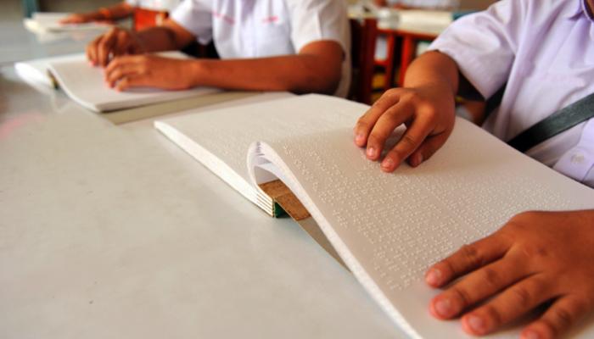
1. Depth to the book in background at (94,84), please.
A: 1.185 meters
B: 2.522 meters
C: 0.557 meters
A
